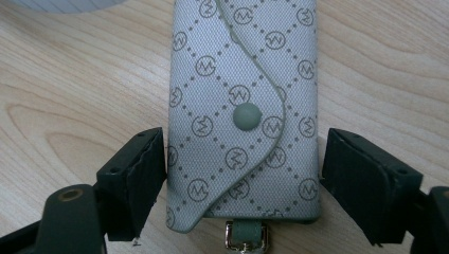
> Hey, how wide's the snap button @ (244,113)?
0.4 inches
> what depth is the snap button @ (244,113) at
3.4 inches
